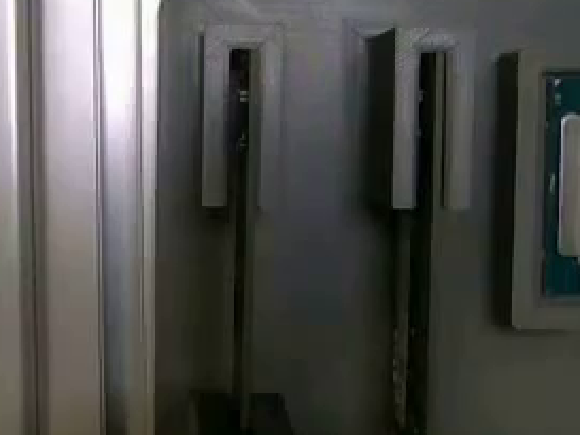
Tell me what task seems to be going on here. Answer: Handling or assembling computer parts
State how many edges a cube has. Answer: Twelve
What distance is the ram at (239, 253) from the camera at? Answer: That's 17.3 cm.
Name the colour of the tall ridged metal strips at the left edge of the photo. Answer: The strips are silver.
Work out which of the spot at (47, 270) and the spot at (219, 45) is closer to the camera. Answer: Pretty sure it's the spot at (219, 45).
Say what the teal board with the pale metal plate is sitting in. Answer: It is sitting in a grey rectangular holder.
